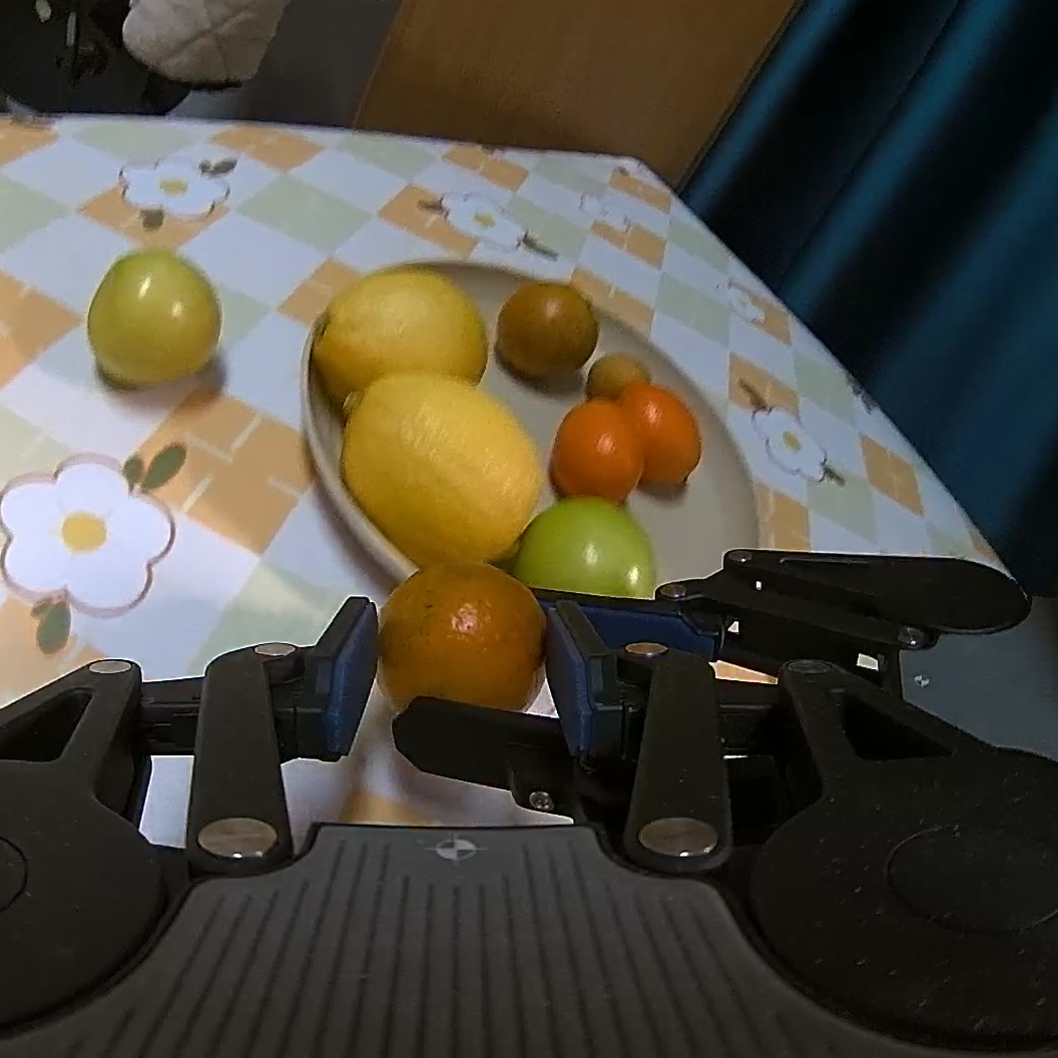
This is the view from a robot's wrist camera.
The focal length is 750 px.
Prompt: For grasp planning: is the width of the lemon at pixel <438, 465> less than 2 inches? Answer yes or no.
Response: no

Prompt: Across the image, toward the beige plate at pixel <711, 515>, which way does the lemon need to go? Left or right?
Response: right

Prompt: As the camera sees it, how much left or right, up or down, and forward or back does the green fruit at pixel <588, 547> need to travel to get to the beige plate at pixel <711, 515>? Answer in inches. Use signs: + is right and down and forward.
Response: 2.7, 0.0, 3.1

